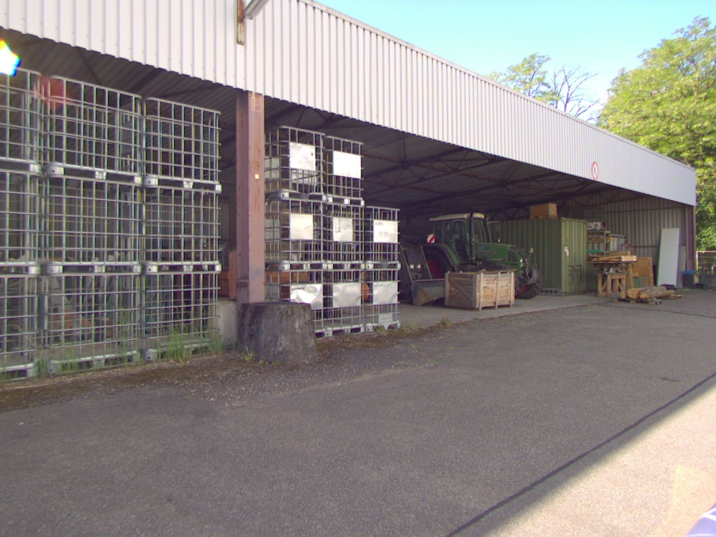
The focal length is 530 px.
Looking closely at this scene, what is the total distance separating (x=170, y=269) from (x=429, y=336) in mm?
4734

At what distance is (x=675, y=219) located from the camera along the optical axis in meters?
28.4

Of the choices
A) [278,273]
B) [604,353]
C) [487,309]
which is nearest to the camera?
[604,353]

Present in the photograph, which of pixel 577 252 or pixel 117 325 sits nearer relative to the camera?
pixel 117 325

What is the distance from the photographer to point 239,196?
825 centimetres

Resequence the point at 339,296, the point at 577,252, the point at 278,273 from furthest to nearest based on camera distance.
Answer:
the point at 577,252 → the point at 278,273 → the point at 339,296

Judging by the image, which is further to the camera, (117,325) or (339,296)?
(339,296)

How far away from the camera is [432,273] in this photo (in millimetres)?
17398

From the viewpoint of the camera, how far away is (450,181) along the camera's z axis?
25.8m

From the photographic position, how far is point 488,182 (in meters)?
26.9

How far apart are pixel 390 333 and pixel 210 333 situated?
365 cm

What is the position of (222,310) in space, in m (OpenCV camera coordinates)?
(-2.15, 0.64, 8.23)

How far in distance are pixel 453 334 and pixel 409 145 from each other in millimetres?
10139

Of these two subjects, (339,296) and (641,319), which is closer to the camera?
(339,296)

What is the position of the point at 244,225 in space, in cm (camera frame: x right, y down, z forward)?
(-181, -66, 833)

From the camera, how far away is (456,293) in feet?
49.1

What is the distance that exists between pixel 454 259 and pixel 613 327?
7.74 metres

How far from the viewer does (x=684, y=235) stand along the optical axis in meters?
28.1

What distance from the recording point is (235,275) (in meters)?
8.28

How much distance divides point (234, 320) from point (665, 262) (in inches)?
1026

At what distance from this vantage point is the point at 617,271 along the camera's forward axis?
2068cm

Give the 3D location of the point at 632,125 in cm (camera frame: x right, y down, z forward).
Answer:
(1925, -979, 3989)

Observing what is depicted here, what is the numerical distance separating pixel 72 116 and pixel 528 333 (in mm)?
8545
